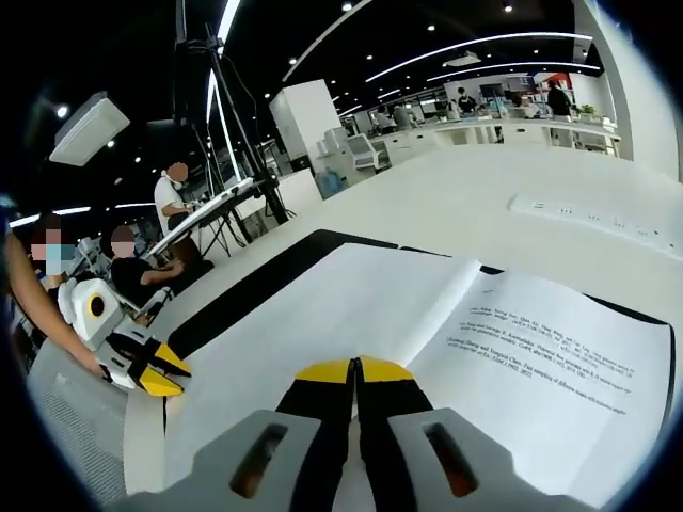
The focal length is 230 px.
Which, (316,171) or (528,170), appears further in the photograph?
(316,171)

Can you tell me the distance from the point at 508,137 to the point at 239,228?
7.953 feet

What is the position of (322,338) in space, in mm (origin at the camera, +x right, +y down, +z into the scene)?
(-21, 58, 160)

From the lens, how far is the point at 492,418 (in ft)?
0.216

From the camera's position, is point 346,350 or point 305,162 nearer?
point 346,350

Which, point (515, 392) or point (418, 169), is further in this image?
point (418, 169)

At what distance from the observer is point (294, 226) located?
1.527 ft

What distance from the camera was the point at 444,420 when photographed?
0.166 feet

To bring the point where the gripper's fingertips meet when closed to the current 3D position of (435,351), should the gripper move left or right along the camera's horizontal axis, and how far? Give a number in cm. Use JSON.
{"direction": "right", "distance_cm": 4.3}

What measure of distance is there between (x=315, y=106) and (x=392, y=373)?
15.788ft

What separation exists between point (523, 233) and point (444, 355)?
172mm

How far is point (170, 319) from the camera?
1.002 feet

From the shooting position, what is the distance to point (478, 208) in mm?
262

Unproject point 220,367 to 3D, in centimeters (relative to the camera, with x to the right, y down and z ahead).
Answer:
(-11.9, 9.7, 16.4)

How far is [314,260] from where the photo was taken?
29.1 centimetres

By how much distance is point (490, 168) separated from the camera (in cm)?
39.8

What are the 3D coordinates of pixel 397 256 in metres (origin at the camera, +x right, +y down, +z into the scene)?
(0.047, -0.005, 0.224)

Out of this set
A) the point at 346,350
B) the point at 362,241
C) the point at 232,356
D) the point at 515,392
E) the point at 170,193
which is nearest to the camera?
the point at 515,392

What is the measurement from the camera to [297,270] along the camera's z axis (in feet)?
0.935

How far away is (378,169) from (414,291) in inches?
122.49

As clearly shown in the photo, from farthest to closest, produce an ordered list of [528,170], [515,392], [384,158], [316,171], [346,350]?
[316,171] → [384,158] → [528,170] → [346,350] → [515,392]

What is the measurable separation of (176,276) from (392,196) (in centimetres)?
145.5

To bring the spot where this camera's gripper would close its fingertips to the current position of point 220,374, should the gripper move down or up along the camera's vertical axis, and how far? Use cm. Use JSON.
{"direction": "down", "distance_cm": 3.8}

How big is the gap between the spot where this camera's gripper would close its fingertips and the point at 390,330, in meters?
0.031

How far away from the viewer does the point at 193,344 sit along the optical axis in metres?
0.215

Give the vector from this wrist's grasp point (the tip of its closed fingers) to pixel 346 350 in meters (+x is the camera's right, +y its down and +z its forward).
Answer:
(-0.007, -0.003, 0.015)

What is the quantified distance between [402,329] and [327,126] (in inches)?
182.29
